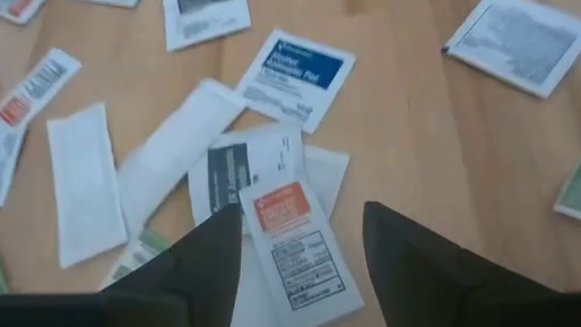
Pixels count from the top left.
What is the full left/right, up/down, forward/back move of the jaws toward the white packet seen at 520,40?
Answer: right 4.2in, up 1.8in, forward 3.3in
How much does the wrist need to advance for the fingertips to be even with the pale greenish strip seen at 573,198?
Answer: about 1.0in
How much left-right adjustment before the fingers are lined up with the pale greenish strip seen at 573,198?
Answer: right 4.1in
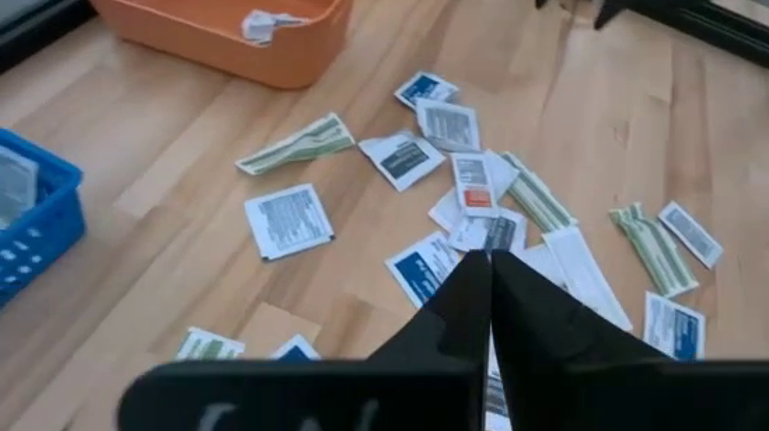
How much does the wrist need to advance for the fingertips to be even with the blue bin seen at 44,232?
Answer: about 4.9in
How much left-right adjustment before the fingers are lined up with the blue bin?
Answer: left 9.1in
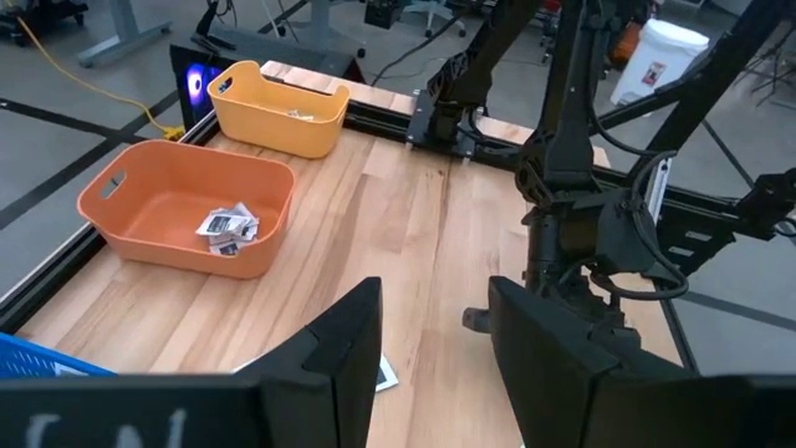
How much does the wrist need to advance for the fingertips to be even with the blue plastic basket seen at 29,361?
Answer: about 6.9in
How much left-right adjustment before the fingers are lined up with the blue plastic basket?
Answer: left 12.5in
